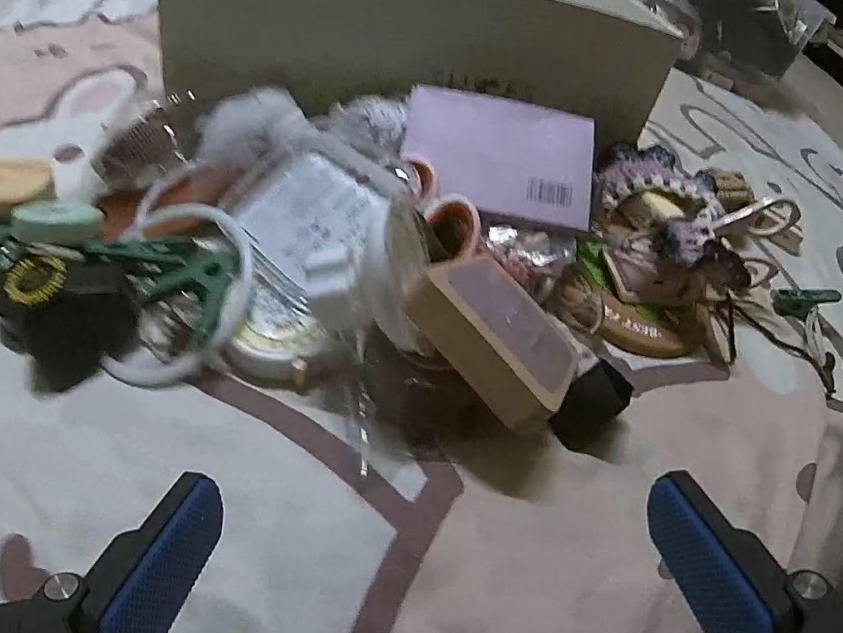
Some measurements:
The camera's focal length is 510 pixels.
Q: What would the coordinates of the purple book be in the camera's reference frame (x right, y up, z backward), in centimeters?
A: (3.6, 8.4, -24.0)
